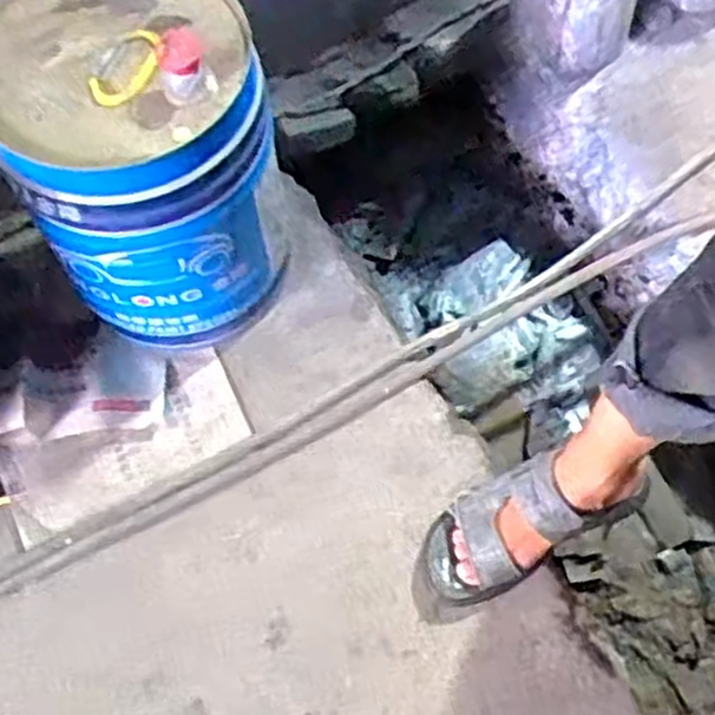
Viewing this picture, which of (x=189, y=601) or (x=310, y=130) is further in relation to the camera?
(x=310, y=130)

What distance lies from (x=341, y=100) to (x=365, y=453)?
535 mm

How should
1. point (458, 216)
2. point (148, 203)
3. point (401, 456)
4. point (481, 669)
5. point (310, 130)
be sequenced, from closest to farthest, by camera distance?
point (148, 203)
point (481, 669)
point (401, 456)
point (310, 130)
point (458, 216)

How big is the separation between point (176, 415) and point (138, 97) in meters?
0.388

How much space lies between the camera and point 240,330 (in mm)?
1068

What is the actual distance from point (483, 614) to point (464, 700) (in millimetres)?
85

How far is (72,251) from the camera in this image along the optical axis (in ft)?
2.909

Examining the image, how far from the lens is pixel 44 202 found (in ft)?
2.671

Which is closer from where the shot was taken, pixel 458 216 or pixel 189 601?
pixel 189 601

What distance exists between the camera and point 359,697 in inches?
34.15

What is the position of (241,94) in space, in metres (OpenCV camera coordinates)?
(-0.103, -0.232, 0.781)

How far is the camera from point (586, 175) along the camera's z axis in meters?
1.201

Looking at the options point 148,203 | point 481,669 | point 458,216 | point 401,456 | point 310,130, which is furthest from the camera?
point 458,216

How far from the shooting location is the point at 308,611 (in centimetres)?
92.1

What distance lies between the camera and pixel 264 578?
94.3 centimetres

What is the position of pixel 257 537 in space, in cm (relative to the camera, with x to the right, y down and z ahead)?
(-10.9, 19.7, 96.6)

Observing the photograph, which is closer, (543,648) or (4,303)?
(543,648)

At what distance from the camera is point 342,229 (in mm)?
1355

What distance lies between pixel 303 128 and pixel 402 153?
7.15 inches

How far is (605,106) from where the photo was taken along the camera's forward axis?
1.194 metres

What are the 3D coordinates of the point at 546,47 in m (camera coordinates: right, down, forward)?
(0.250, -0.409, 1.162)

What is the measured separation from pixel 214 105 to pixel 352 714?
1.938 feet

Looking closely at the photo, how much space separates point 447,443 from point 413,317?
16.38 inches
